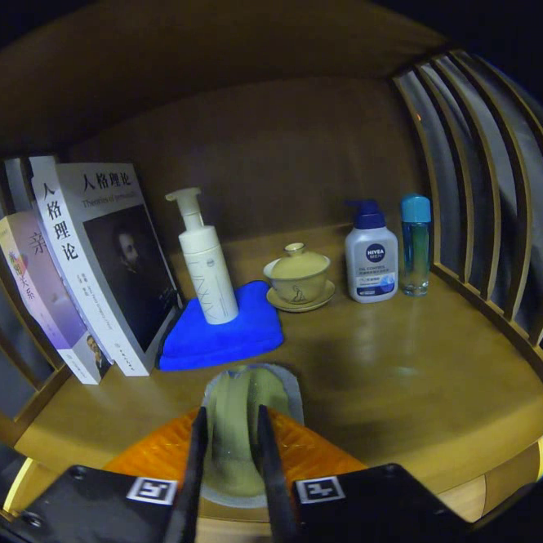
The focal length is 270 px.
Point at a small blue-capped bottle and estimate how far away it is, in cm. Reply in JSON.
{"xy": [413, 202], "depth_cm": 22.2}
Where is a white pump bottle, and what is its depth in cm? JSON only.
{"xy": [199, 242], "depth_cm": 27.4}
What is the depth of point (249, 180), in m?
0.322
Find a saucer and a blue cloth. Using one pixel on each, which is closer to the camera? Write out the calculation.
Saucer: pixel (275, 300), depth ≈ 32.7 cm
Blue cloth: pixel (202, 344), depth ≈ 27.1 cm
Comparison: 27.1 < 32.7
Answer: blue cloth
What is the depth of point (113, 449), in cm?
18.5
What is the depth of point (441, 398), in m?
0.151
